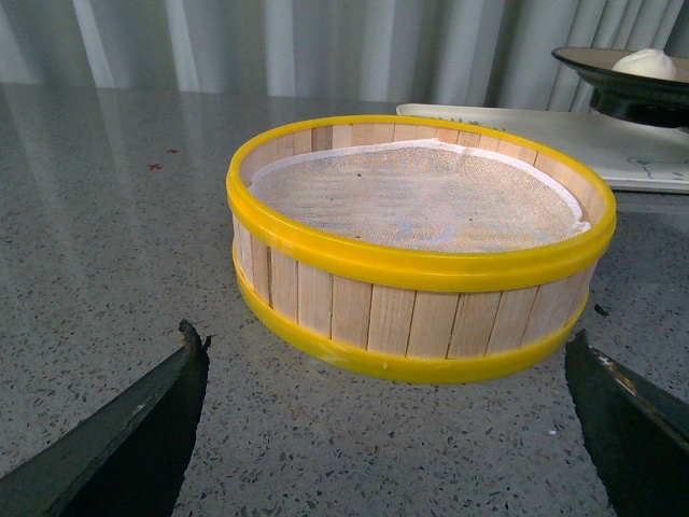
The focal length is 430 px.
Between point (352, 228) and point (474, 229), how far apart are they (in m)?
0.08

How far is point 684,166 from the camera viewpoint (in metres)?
0.49

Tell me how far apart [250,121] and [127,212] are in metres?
0.30

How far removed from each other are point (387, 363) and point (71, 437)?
0.14 m

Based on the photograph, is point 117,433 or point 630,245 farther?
point 630,245

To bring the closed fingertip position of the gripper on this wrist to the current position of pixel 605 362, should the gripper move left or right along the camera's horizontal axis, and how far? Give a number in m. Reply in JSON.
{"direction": "right", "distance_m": 0.045}

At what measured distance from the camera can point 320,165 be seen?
33.5cm

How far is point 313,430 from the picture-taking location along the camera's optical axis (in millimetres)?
174

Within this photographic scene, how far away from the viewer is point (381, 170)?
345 mm

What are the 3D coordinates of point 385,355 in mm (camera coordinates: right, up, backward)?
(19, -40, -191)

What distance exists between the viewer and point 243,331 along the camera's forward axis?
222mm

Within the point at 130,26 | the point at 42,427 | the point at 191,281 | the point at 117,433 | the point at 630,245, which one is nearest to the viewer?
the point at 117,433

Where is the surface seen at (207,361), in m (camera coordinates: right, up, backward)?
(-0.032, -0.023, -0.101)

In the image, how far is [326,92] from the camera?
0.72 meters

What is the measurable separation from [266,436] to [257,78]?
26.32 inches

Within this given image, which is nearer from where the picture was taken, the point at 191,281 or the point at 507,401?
the point at 507,401

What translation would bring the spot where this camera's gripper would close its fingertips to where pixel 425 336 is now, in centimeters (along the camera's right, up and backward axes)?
(2.6, -0.9, -8.2)

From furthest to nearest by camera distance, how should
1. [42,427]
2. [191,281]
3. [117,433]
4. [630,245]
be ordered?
[630,245]
[191,281]
[42,427]
[117,433]

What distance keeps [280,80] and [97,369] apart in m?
0.61

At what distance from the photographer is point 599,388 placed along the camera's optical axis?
0.286 feet

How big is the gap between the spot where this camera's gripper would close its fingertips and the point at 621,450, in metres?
0.05

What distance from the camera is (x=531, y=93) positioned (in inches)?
27.23

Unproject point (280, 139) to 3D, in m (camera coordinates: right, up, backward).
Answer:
(-0.045, 0.088, -0.302)

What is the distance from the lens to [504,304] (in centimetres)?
17.8

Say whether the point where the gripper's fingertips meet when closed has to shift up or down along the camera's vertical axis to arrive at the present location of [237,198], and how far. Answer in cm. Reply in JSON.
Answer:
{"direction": "up", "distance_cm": 5.4}

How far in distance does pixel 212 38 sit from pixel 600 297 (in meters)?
0.66

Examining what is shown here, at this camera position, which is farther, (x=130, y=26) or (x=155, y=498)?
(x=130, y=26)
